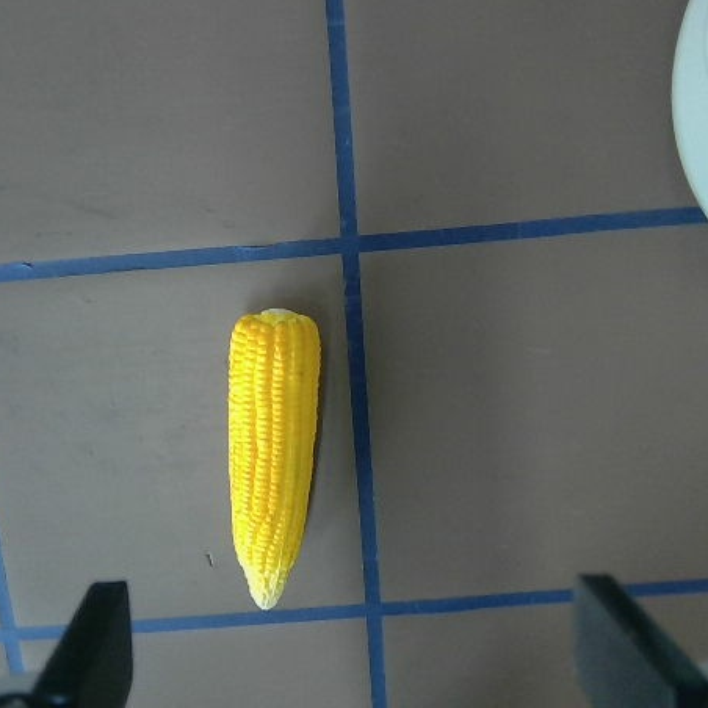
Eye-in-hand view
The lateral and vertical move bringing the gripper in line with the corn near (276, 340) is 2 cm to the left and 3 cm up.
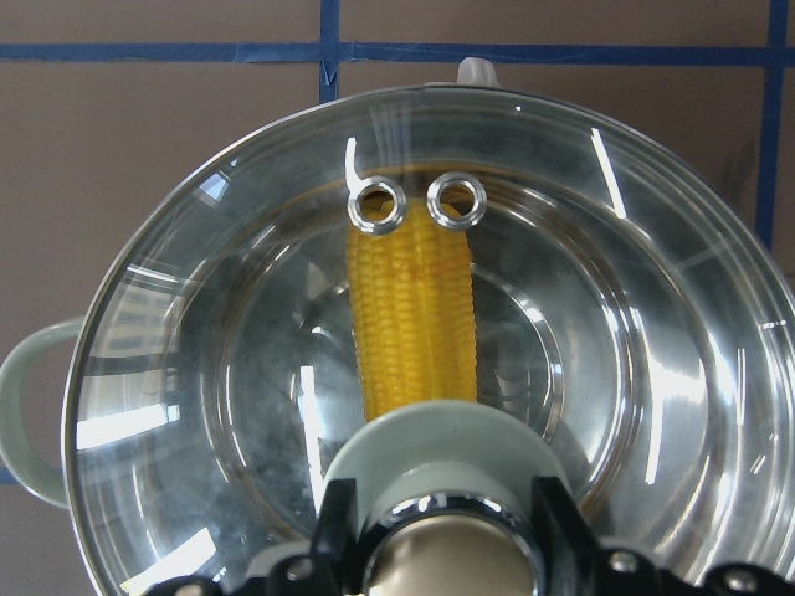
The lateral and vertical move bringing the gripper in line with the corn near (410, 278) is 1 cm to the left and 6 cm up.
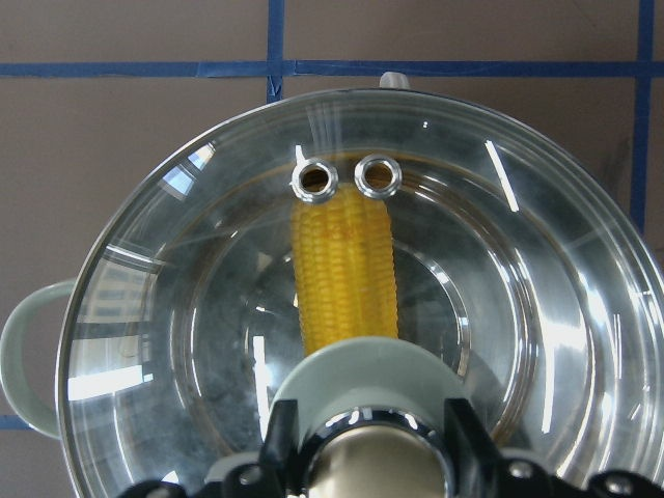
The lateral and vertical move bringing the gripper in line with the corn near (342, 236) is 1 cm to the left and 6 cm up.
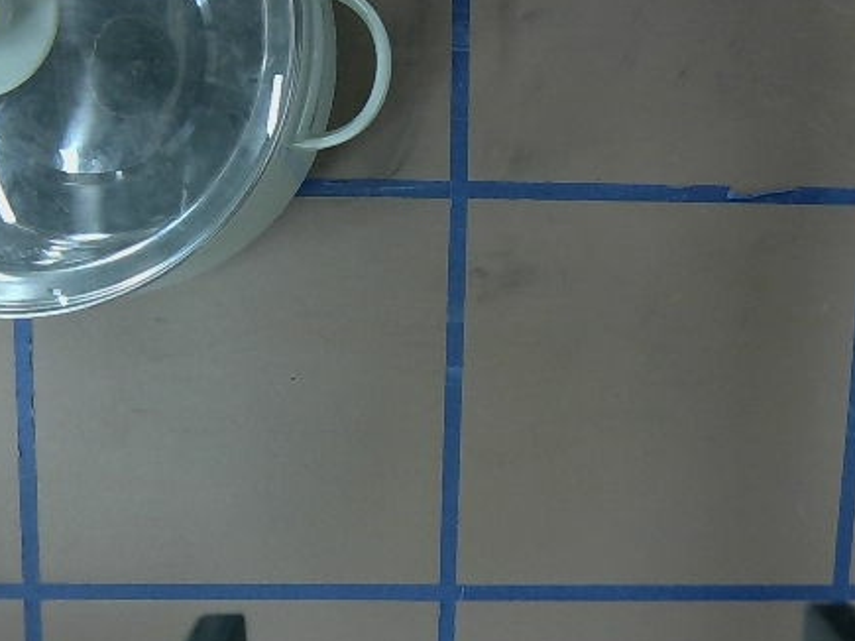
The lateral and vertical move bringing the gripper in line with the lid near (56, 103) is 20 cm to the left and 12 cm up.
